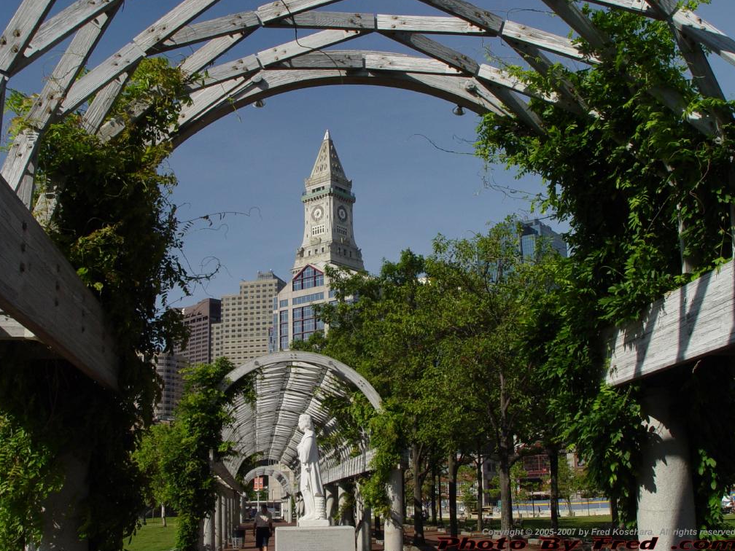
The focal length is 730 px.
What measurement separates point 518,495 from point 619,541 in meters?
40.7

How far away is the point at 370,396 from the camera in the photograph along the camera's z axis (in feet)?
52.4

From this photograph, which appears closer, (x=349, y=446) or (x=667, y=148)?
(x=667, y=148)

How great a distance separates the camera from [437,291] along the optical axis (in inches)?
813

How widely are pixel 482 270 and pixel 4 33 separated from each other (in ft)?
51.8

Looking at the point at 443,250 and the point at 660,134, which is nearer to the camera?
the point at 660,134

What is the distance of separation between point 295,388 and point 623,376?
15596 mm

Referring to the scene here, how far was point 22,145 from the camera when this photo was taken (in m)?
5.51

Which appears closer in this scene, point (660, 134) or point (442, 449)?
point (660, 134)

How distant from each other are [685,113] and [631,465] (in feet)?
11.0

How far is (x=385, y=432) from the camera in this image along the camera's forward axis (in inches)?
614

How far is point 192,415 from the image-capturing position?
1566 centimetres

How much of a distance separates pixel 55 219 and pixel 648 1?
5.09m

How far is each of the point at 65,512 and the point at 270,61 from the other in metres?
4.55

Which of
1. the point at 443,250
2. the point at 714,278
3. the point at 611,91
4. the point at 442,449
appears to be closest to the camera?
the point at 714,278

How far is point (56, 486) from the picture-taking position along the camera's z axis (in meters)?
6.21

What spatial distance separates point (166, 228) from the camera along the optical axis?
7183mm

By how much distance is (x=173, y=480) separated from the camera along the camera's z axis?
52.6ft

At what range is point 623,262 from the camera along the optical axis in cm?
723

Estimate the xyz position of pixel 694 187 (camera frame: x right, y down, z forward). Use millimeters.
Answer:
(2652, -712, 5886)

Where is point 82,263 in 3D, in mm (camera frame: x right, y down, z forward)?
(-2487, -105, 6324)

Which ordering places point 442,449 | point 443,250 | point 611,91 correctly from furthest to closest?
1. point 442,449
2. point 443,250
3. point 611,91

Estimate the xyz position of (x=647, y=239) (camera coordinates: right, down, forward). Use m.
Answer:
(2.69, -0.35, 6.98)
